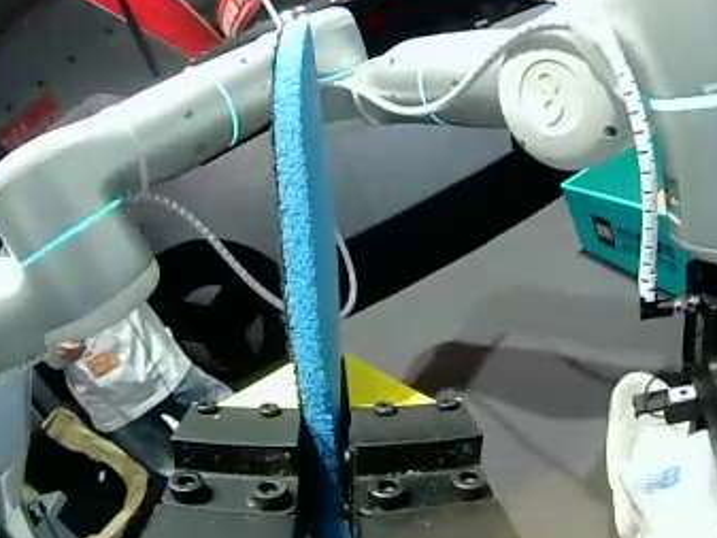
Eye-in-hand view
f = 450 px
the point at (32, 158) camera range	0.31 meters
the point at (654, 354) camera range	0.49 meters
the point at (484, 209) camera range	2.83 meters
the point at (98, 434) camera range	1.73 meters
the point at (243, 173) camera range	2.53 meters
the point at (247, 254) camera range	2.64 meters
